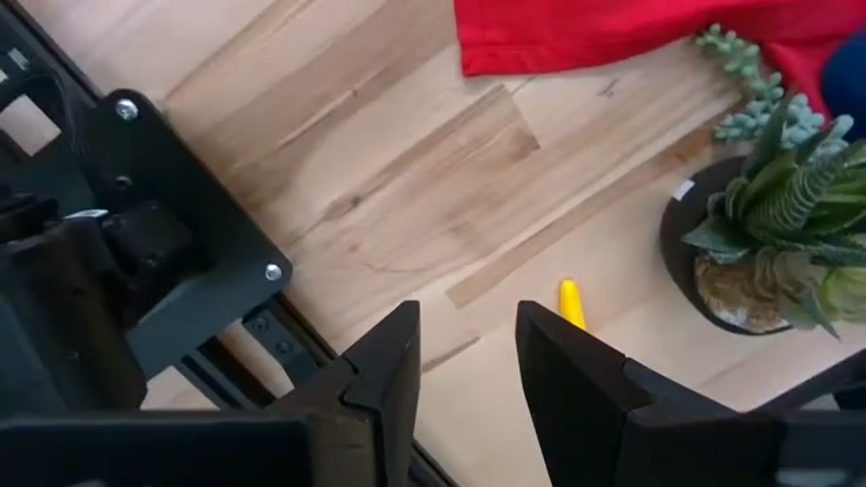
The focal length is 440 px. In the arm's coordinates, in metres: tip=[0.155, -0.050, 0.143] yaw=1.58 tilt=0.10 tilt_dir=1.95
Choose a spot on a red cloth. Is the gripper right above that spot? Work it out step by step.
Red cloth: at (524, 35)
Going straight down, the gripper lands at: (429, 196)
Offset right in the picture ≈ 0.052 m
Offset up in the picture ≈ 0.088 m
Picture right, in the arm's axes = (cos(yaw), sin(yaw)) = (cos(1.58), sin(1.58)) = (-0.009, 1.000)
Picture up, in the arm's axes = (-sin(yaw), cos(yaw)) = (-1.000, -0.009)
Move = offset right × picture right + offset up × picture up = 0.052 × (-0.009, 1.000) + 0.088 × (-1.000, -0.009) = (-0.088, 0.051) m
Goal = tip + move = (0.155, -0.050) + (-0.088, 0.051) = (0.067, 0.001) m
Distance to move = √((-0.088)² + 0.051²) = 0.102 m
Lined up (within 0.02 m)? 0.102 ≥ 0.02, so no
